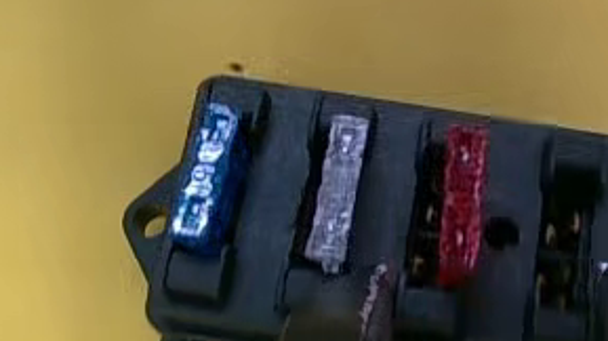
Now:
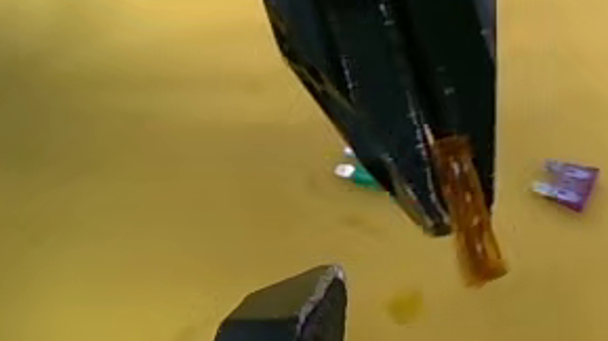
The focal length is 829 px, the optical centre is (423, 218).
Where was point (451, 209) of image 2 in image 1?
moved
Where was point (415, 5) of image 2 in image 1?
moved
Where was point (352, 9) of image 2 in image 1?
moved
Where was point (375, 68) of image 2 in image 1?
moved
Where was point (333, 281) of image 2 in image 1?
on the gripper
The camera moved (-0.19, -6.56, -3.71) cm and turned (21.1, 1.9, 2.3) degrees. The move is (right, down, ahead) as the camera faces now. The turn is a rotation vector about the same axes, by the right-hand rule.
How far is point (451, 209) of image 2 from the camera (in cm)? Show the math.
In image 1: it moved, so can't triangulate
Depth ≈ 11.3 cm
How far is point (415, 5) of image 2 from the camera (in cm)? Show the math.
In image 1: it moved, so can't triangulate
Depth ≈ 11.9 cm
